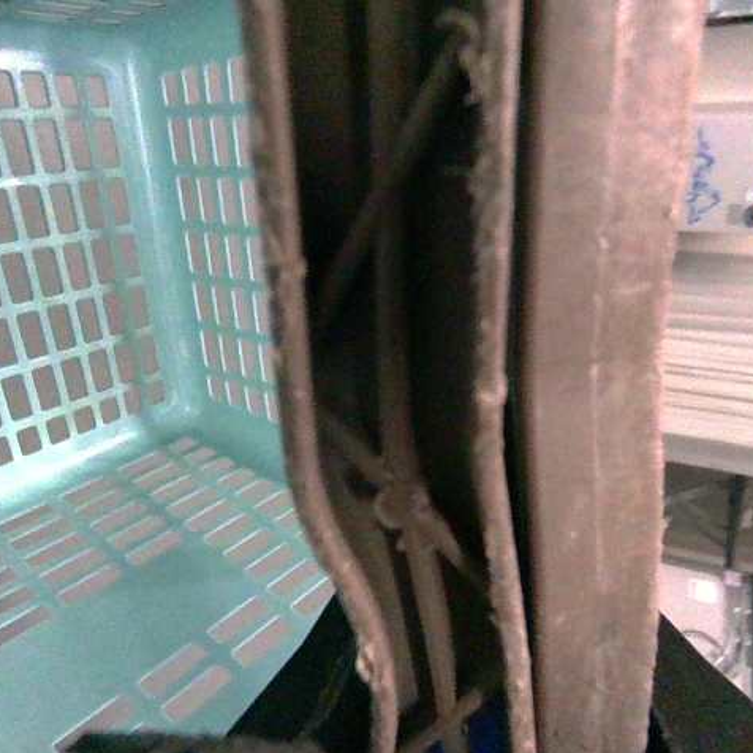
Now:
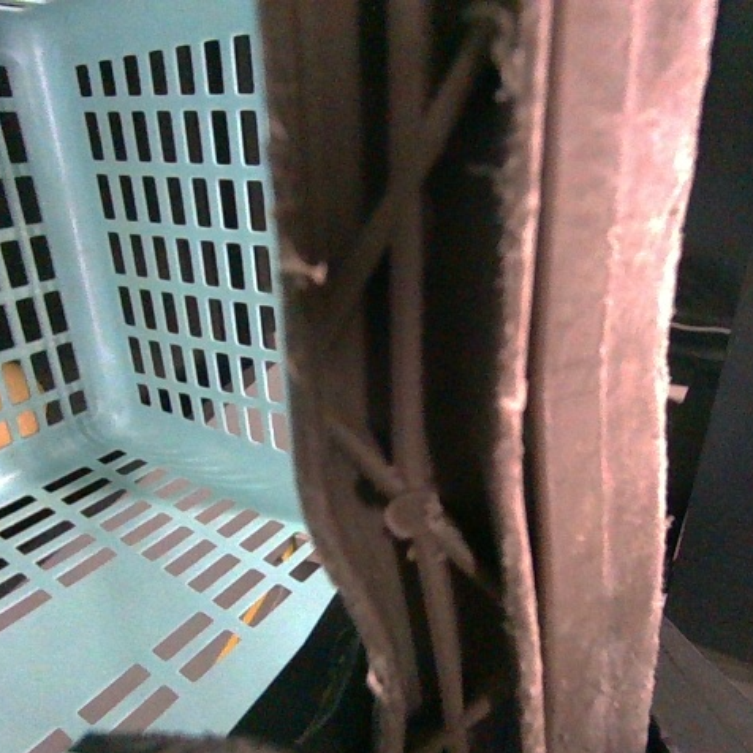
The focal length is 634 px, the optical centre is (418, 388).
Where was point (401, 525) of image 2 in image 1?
moved
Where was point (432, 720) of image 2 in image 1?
moved
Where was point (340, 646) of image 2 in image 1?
on the gripper
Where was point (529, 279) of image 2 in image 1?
moved
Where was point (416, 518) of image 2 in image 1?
moved
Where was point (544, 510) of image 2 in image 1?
moved
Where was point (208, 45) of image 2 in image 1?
out of view
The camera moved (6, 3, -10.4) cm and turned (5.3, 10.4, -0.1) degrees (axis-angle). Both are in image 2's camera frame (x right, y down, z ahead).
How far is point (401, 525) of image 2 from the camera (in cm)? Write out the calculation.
In image 1: it moved, so can't triangulate
Estimated depth ≈ 7.7 cm
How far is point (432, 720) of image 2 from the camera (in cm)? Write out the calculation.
In image 1: it moved, so can't triangulate
Estimated depth ≈ 7.6 cm
